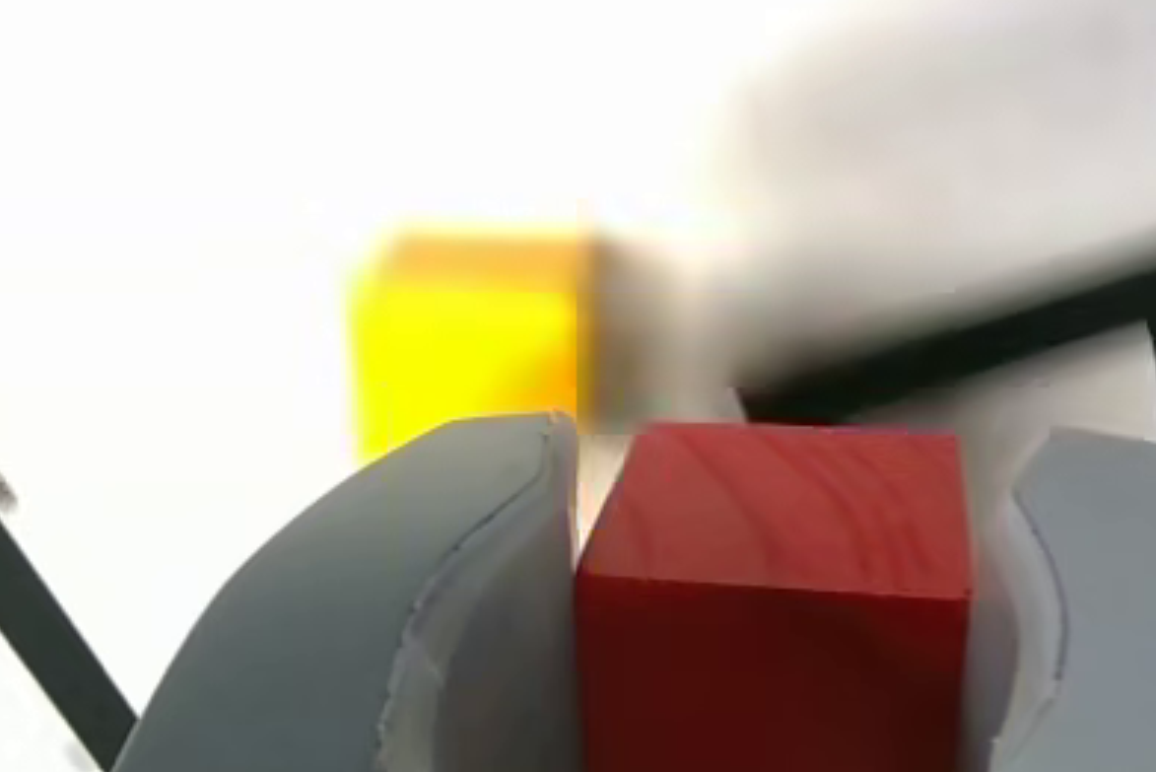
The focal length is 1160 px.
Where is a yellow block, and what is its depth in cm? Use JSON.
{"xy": [468, 320], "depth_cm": 19.0}
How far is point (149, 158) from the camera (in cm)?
22.6
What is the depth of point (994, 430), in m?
0.235
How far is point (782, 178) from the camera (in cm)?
21.5
